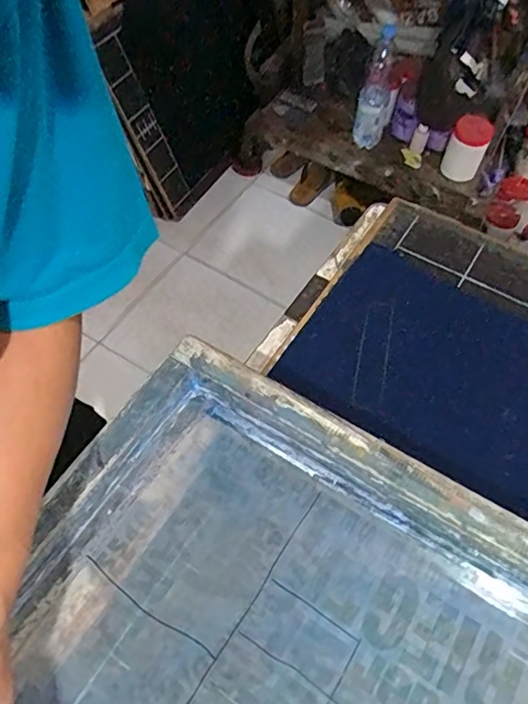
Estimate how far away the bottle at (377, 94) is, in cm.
150.6
